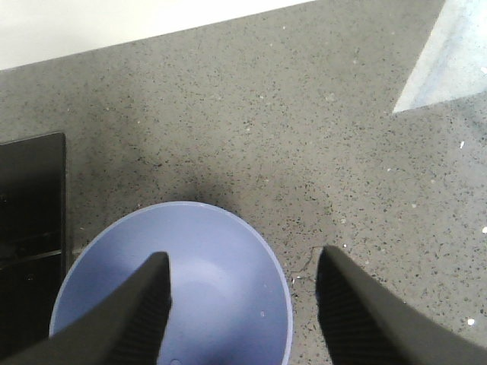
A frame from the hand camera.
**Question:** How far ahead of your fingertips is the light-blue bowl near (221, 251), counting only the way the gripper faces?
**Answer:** 16.6 centimeters

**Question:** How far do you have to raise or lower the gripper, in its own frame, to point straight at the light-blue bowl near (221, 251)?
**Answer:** down 9.6 centimeters

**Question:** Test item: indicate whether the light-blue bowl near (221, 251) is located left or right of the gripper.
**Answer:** left

